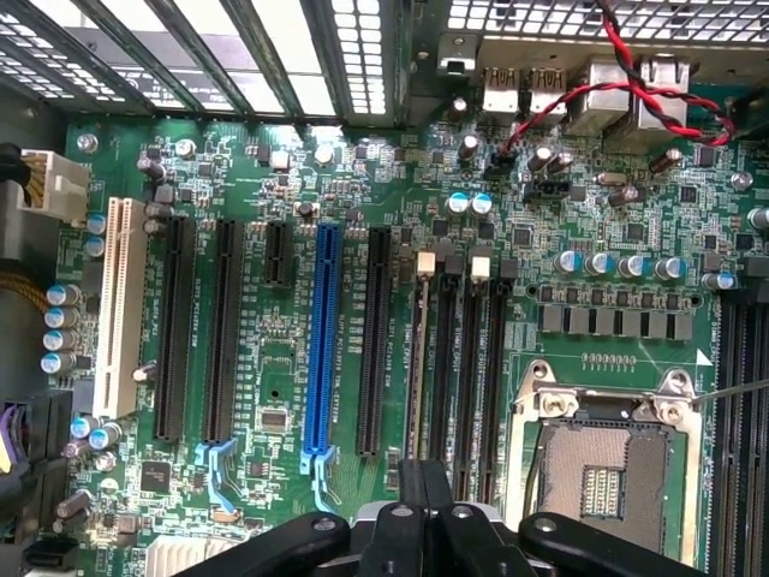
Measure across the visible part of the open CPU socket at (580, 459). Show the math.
Physical size ≈ 7.7 cm
Endpoints: (509, 455), (700, 466)
Apparent size = √((700 − 509)² + (466 − 455)²) = 191 px
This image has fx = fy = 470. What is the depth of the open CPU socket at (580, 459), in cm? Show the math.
Distance from the camera = focal length × physical size ÷ apparent size = 470 × 7.7 ÷ 191 = 18.9 cm
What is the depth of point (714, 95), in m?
0.184
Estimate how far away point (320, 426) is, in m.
0.184
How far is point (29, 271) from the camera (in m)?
0.188
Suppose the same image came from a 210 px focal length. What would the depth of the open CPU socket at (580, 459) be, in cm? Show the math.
Distance from the camera = focal length × physical size ÷ apparent size = 210 × 7.7 ÷ 191 = 8.5 cm
